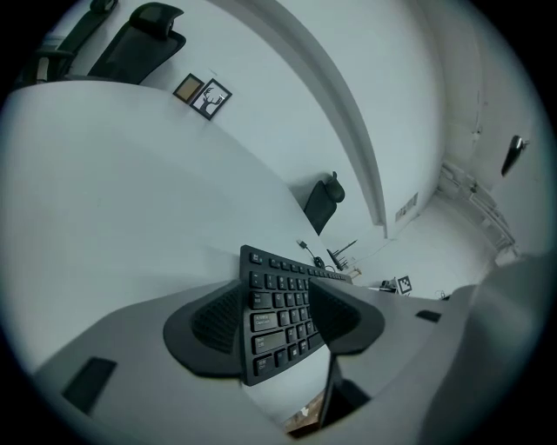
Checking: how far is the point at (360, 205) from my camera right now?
140.3 centimetres
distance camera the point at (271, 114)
65.5 centimetres
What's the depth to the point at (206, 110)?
53.3 centimetres
